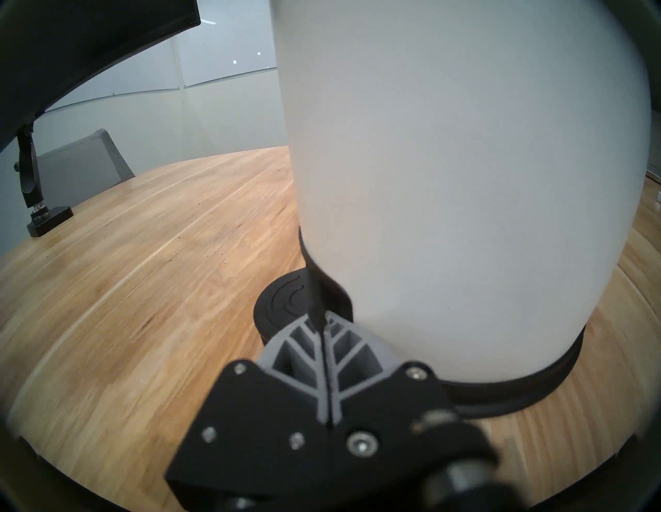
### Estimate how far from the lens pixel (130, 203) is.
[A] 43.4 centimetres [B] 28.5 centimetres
[A]

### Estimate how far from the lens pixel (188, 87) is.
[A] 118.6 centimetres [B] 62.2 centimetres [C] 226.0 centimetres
[C]

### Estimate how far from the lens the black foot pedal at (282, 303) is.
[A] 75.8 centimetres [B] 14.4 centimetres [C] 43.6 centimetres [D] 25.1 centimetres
[B]

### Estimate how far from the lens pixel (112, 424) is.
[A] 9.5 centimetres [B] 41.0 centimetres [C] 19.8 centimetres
[A]

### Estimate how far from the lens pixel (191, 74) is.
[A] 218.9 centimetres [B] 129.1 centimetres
[A]

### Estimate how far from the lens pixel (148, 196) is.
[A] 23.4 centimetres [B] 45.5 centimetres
[B]

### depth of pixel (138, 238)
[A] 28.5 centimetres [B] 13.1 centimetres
[A]

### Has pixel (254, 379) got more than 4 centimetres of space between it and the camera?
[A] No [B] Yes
[B]

